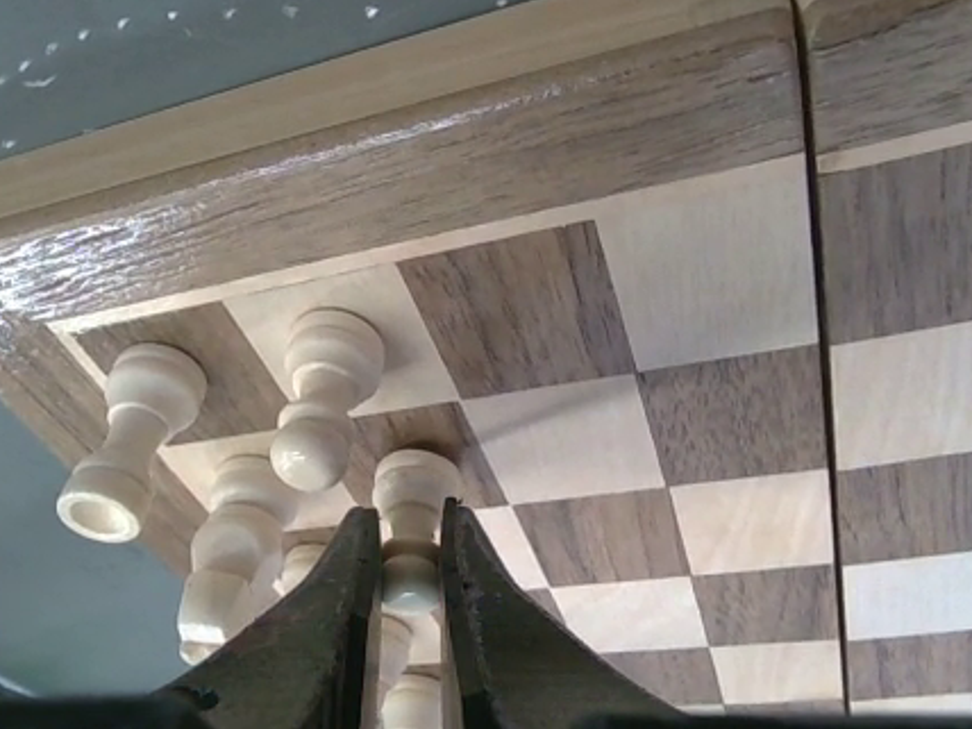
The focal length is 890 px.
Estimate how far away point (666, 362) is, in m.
0.139
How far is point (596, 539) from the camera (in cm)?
17.7
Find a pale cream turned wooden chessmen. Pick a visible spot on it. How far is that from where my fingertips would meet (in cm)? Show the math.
Where the fingertips would meet: at (415, 521), depth ≈ 14.9 cm
Pale cream turned wooden chessmen: at (157, 382), depth ≈ 14.6 cm
Forward = object depth − fingertip depth = 14.6 − 14.9 = -0.3 cm
Right of the fingertips ≈ -4.2 cm
Down from the fingertips ≈ -2.3 cm
Distance = √(forward² + right² + down²) = √((-0.3)² + (-4.2)² + (-2.3)²) = 4.8 cm
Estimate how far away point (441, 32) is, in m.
0.128
